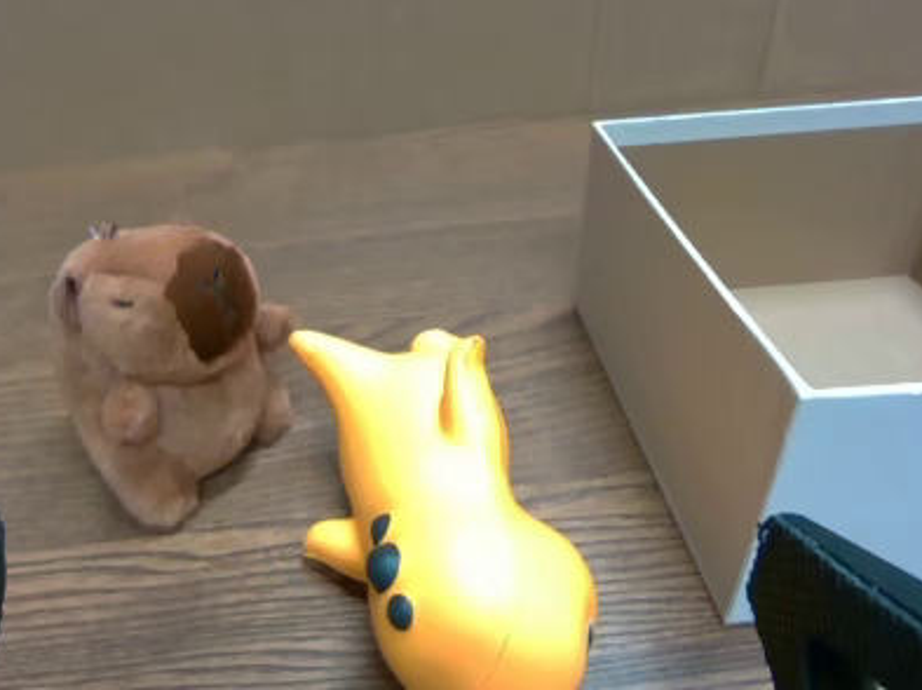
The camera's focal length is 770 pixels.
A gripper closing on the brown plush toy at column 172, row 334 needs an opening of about 84mm.
